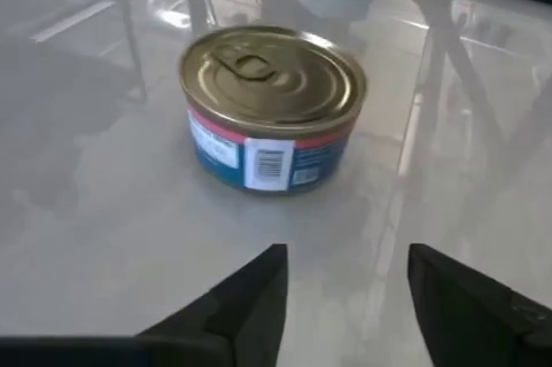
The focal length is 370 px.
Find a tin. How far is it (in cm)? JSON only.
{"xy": [272, 104], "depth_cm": 15.5}
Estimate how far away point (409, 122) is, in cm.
24.1
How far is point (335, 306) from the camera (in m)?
0.150
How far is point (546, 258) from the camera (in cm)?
18.4
